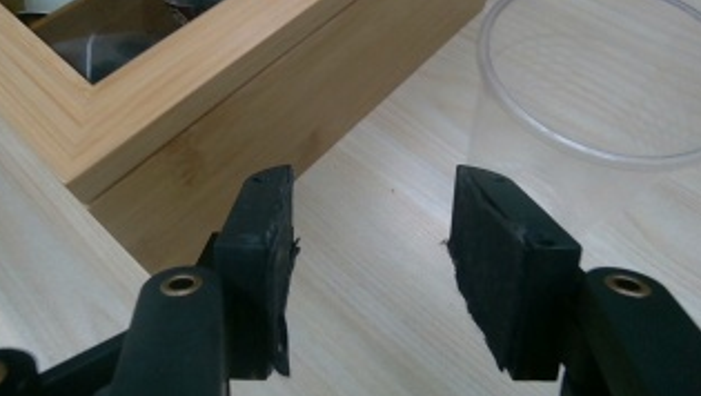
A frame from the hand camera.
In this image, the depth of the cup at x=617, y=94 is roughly 0.162 metres.
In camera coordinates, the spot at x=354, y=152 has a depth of 0.229 metres.
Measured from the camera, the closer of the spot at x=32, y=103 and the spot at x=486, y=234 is the spot at x=486, y=234.
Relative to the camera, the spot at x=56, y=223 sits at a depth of 0.209 metres.
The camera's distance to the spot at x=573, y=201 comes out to 0.163 metres.
